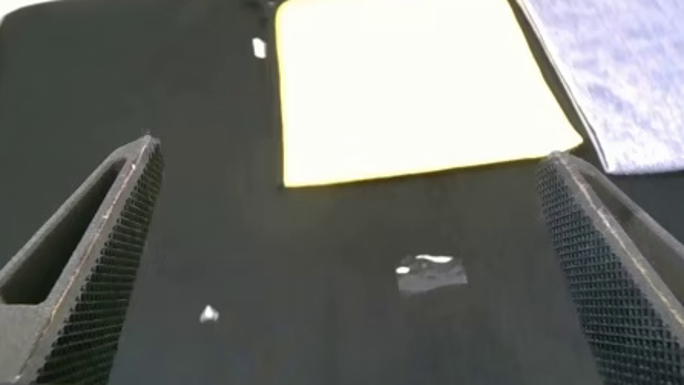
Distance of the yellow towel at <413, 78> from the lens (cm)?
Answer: Roughly 56.0 cm
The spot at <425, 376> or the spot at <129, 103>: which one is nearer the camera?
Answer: The spot at <425, 376>
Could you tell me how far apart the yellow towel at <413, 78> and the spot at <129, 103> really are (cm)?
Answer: Roughly 31.8 cm
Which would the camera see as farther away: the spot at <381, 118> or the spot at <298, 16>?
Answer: The spot at <298, 16>
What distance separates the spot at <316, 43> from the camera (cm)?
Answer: Roughly 58.8 cm
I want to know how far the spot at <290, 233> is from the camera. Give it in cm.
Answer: Roughly 45.7 cm
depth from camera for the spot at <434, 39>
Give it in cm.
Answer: Roughly 59.4 cm
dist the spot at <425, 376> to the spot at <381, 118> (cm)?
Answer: Roughly 26.2 cm
